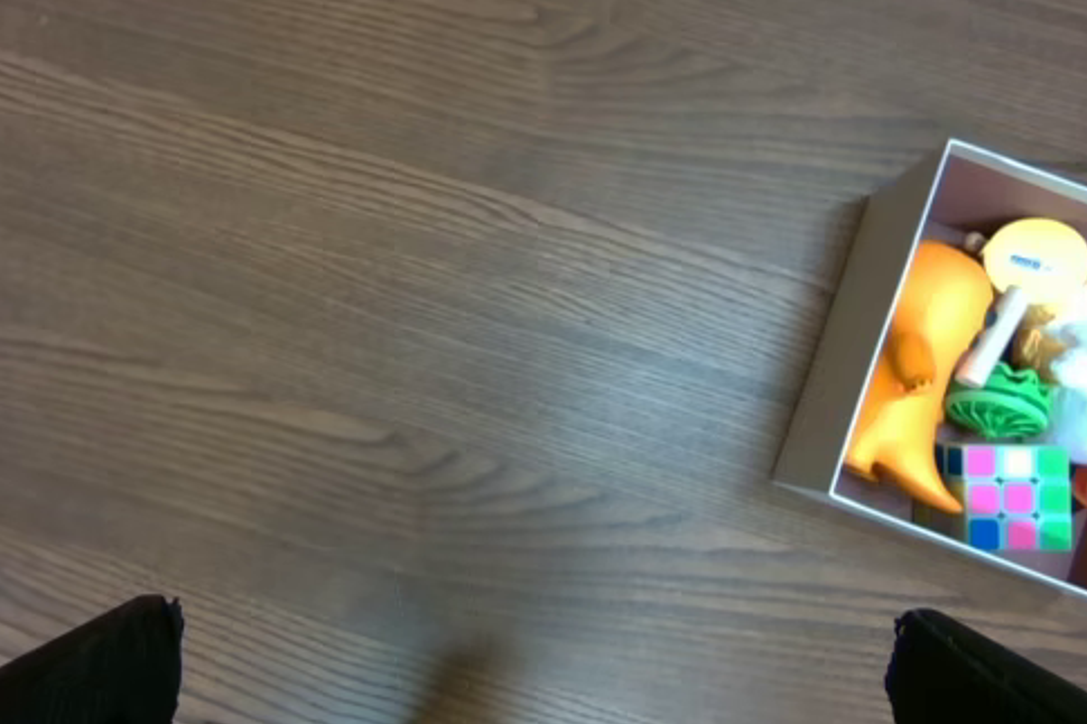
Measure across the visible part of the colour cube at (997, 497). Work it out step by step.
Real size ≈ 6.0 cm
Edges: (955, 497), (1070, 497)
Size in the image = 1070 - 955 = 115 px
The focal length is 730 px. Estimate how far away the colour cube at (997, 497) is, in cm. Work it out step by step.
Distance from the camera = focal length * real size / size in the image = 730 * 6.0 / 115 = 38.1 cm
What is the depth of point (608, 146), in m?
0.458
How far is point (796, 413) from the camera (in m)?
0.440
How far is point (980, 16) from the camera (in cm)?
46.5
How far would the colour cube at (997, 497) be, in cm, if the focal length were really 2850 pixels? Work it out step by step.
Distance from the camera = focal length * real size / size in the image = 2850 * 6.0 / 115 = 148.7 cm
